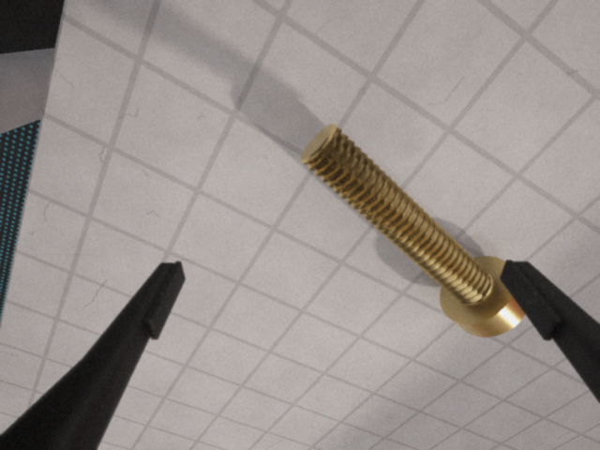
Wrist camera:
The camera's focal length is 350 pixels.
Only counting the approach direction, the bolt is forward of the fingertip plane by 3.4 centimeters.
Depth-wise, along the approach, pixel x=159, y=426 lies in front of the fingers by 5.7 centimeters.
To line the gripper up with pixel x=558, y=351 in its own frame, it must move 11.1 centimeters down.
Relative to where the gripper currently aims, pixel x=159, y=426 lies 12.2 centimeters to the left and 20.1 centimeters down.
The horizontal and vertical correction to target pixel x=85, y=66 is 10.0 centimeters to the left and 5.3 centimeters up.
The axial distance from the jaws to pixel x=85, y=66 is 6.1 centimeters.
